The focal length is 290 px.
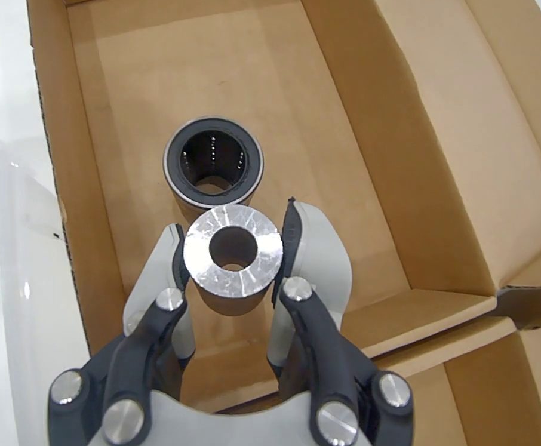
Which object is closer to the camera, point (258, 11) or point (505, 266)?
point (505, 266)

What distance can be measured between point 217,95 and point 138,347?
20.3cm

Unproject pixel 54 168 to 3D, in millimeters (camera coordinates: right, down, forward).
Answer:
(-108, -27, 132)

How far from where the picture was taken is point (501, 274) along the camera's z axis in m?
0.164

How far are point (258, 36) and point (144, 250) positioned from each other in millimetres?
199

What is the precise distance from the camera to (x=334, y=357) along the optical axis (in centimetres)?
7.1

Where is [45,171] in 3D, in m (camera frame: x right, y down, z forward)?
(-0.168, -0.039, 0.195)

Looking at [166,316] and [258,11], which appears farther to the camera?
[258,11]

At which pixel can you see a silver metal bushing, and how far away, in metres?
(261, 256), 0.108 metres

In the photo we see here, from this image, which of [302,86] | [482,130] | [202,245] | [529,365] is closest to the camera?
[202,245]

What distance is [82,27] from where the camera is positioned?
0.214 meters

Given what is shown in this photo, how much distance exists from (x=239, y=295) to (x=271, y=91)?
0.186 m

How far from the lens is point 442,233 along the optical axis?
0.183 m

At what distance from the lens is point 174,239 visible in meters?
0.109

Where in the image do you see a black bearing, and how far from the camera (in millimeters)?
(215, 194), 138 millimeters

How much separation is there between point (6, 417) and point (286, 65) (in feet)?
1.084

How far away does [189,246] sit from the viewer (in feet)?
0.348

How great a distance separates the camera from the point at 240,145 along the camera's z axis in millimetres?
147

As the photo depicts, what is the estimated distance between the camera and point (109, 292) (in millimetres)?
161
